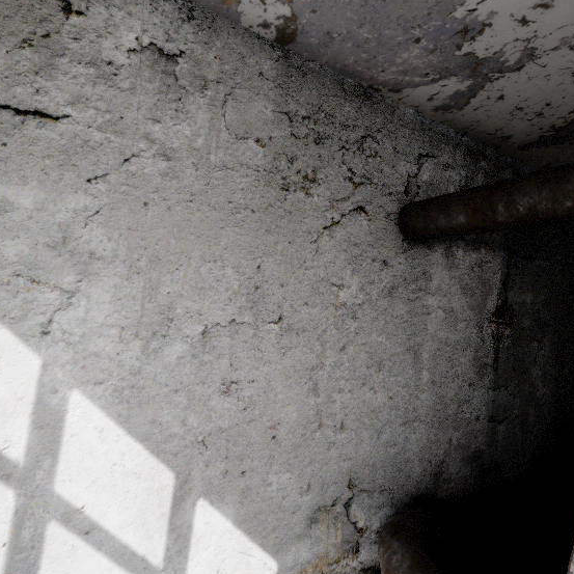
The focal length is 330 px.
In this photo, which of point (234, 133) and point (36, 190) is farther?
point (234, 133)

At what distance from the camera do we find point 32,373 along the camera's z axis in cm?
293

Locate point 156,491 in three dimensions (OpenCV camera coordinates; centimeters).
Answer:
(-136, 210, 348)

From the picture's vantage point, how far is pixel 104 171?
124 inches

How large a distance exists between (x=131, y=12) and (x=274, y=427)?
190 inches

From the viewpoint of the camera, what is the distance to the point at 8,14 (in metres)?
2.73

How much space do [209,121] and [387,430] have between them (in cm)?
475

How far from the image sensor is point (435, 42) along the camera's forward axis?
3782 millimetres

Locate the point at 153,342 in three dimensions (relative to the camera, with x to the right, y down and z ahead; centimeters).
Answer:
(-140, 56, 341)

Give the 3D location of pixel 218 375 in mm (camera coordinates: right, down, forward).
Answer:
(-780, 981, 3761)

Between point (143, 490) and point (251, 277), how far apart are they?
2466mm

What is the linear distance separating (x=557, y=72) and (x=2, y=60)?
19.7 feet

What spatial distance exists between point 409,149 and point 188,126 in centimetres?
337

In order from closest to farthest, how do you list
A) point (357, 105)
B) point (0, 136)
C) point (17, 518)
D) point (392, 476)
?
point (0, 136) → point (17, 518) → point (357, 105) → point (392, 476)

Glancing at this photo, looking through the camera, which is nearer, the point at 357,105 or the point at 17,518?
the point at 17,518

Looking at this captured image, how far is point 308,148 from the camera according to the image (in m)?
4.25

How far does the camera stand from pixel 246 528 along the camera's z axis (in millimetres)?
3975

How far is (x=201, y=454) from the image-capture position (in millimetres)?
3698

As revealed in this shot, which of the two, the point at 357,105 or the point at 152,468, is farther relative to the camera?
the point at 357,105

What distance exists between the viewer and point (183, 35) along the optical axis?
3.45 metres

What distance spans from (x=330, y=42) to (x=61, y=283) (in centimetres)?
405

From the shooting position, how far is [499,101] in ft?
15.5

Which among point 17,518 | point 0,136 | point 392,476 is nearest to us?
point 0,136
